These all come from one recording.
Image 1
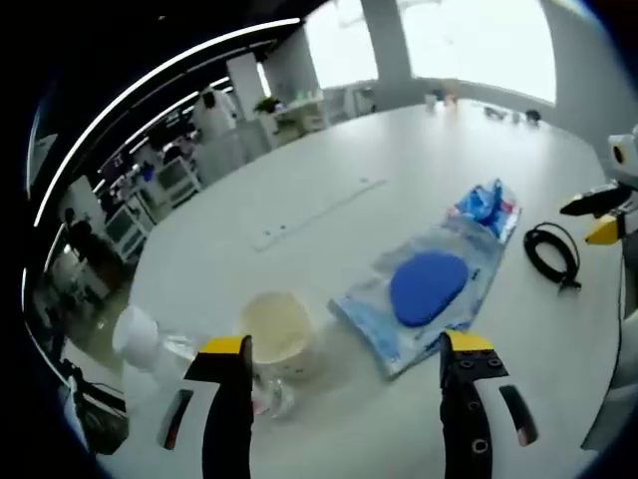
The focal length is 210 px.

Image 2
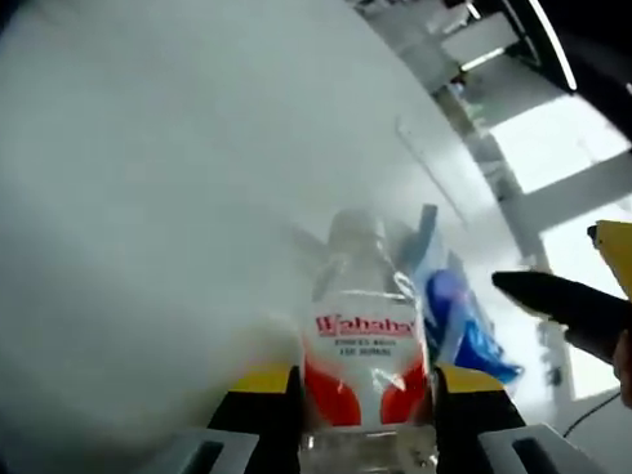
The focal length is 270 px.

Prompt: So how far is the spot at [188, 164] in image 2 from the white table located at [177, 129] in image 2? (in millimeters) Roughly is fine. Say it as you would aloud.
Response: Twenty-four millimetres.

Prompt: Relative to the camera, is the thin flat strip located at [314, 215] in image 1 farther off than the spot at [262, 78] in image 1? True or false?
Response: False.

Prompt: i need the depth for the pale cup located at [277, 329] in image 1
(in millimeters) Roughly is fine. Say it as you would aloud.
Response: One hundred sixty-one millimetres.

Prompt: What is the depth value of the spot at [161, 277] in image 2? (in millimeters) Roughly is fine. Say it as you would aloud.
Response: One hundred three millimetres.

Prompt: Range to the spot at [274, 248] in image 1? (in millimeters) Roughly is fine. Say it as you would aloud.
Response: Three hundred fifty-five millimetres.

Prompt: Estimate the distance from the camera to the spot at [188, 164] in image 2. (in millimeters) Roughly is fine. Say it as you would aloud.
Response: One hundred thirty-one millimetres.

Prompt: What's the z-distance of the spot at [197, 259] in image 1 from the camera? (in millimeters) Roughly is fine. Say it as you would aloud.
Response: Three hundred ninety-two millimetres.

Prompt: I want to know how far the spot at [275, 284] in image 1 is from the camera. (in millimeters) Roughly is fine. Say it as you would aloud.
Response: Two hundred ninety-seven millimetres.

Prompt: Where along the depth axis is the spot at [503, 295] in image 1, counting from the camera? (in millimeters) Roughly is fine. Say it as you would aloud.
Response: One hundred ninety-nine millimetres.

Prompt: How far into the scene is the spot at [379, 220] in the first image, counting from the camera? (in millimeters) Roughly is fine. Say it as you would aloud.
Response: Three hundred forty-six millimetres.

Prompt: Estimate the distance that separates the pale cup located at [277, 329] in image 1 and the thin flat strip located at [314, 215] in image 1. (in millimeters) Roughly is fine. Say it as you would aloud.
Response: Two hundred sixty-nine millimetres.

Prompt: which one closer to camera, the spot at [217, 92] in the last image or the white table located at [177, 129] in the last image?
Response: The white table located at [177, 129] in the last image.

